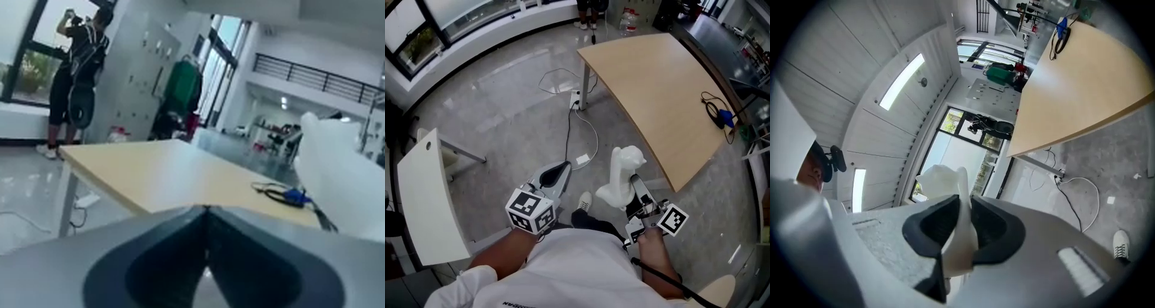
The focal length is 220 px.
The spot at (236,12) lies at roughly 9.2 feet from the camera.
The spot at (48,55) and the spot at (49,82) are 1.1 feet apart.
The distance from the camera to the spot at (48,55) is 6.7 feet.
